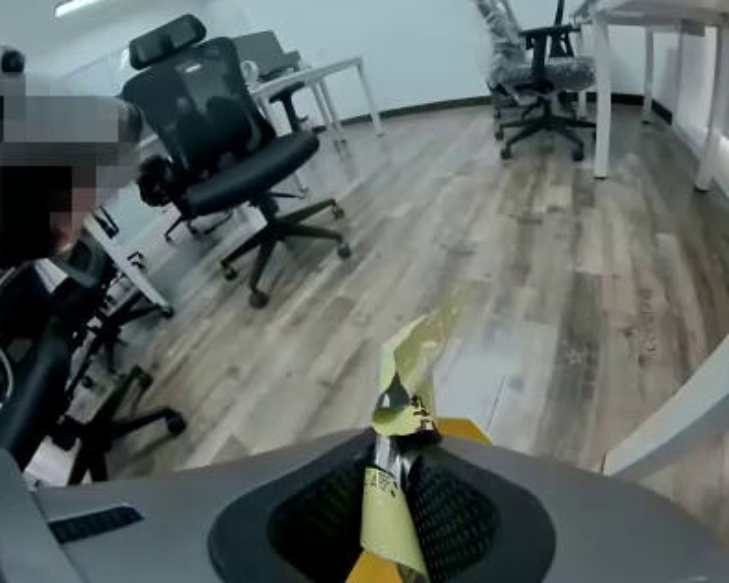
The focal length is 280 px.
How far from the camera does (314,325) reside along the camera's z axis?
2.913 ft

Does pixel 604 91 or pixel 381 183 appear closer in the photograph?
pixel 604 91

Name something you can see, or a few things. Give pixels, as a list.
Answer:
- wrapper (412, 364)

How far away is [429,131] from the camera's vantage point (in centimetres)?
210.9

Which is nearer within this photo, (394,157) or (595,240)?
(595,240)

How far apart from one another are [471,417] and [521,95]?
59.08 inches

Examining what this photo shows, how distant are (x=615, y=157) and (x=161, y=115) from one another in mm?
2121

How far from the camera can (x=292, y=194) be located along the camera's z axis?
6.249 feet

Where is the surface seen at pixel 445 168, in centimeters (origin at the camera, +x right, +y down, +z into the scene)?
(44.7, -69.2, 145.1)

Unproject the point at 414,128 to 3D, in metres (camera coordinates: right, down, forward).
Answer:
(0.442, -1.523, 2.355)

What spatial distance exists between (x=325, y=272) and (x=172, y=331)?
804 millimetres

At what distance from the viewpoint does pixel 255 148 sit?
1163 mm

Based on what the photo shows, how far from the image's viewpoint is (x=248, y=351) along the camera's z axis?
909 millimetres

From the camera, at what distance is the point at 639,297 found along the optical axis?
532mm

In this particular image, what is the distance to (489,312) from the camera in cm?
68.7

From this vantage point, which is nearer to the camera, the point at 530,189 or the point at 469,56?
the point at 530,189

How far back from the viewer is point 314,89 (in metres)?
2.704

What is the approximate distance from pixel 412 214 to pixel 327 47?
9.788ft
